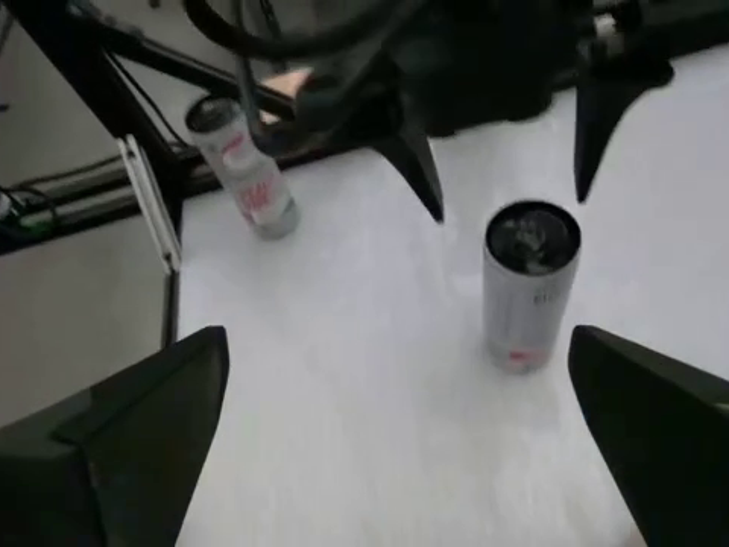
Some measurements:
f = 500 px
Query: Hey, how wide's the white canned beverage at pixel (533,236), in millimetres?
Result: 51 millimetres
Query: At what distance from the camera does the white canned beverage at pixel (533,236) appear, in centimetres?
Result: 29.1 centimetres
